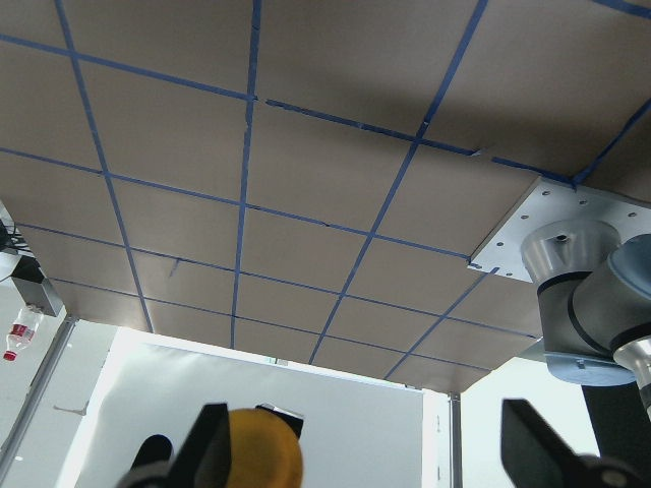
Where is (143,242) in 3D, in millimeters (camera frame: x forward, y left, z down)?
(993, 385, -3)

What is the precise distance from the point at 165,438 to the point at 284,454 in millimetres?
213

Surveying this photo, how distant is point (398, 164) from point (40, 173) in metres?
0.636

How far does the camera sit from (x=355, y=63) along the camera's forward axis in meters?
0.583

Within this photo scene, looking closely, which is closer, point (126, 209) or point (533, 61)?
point (533, 61)

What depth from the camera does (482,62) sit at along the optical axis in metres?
0.559

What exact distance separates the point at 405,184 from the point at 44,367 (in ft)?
3.689

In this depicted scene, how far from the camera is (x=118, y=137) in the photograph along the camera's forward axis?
2.445 ft

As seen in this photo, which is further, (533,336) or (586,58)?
(533,336)

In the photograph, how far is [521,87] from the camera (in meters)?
0.579

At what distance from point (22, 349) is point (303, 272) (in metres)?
1.049

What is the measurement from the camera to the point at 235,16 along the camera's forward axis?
553mm

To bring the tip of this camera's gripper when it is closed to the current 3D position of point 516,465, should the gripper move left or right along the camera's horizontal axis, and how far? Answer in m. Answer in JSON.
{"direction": "right", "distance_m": 0.042}

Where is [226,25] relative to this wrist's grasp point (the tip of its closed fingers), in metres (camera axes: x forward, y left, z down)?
(0.403, 0.132, -0.318)

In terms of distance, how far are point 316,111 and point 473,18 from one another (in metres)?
0.229

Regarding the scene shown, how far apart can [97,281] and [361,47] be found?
924 mm

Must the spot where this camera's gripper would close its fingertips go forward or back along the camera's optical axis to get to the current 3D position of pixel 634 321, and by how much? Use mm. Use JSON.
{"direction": "forward", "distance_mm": 394}

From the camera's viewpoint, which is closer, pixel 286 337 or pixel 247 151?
pixel 247 151

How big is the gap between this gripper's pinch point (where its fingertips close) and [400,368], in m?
1.277

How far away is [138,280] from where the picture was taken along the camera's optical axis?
3.735ft

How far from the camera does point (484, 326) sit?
1.100 meters

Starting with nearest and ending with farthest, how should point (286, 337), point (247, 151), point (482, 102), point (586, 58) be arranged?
1. point (586, 58)
2. point (482, 102)
3. point (247, 151)
4. point (286, 337)

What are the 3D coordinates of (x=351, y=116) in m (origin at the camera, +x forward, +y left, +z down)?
(0.650, -0.033, -0.176)

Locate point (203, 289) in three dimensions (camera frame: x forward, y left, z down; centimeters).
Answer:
(113.3, 29.6, 10.8)

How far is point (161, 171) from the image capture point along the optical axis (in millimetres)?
797

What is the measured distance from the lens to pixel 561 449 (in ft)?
0.376

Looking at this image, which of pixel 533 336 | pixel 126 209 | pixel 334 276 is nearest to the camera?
pixel 126 209
